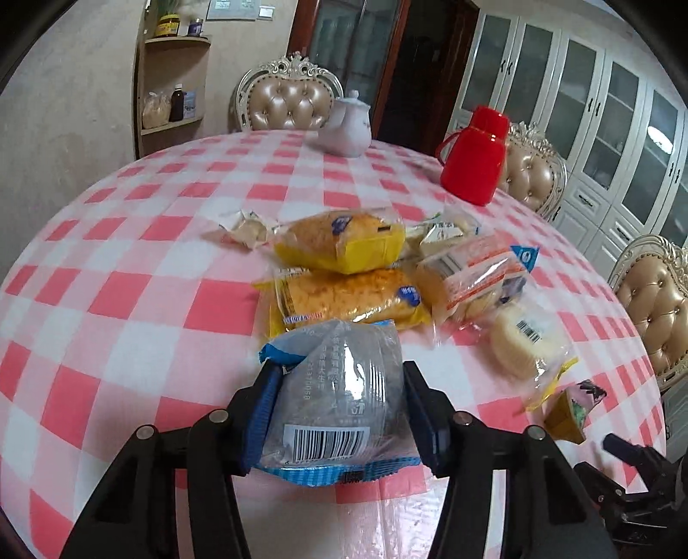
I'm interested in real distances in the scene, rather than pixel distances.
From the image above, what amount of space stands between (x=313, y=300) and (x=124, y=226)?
22.1 cm

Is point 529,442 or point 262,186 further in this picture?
point 262,186

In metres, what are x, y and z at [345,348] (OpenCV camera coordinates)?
(0.002, 0.020, 0.102)

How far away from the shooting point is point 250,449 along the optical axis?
7.0cm

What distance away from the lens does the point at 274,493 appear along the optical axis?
0.346 feet

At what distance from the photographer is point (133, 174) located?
0.261 meters

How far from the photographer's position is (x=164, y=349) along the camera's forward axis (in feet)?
0.460

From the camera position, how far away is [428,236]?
7.98 inches

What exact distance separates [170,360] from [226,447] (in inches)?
3.95

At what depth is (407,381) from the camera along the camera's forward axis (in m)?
0.100

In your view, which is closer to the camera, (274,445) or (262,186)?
(274,445)

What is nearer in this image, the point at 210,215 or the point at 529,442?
the point at 529,442

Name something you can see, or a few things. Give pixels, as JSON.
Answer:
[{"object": "clear packet", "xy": [331, 395]}]

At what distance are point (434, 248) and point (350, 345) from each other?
0.429 feet

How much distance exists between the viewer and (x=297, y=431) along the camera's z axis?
0.084 meters

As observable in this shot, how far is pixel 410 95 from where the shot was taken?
1.689 m

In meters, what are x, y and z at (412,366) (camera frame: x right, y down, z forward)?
(0.031, 0.030, 0.108)

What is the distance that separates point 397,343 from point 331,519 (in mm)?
100
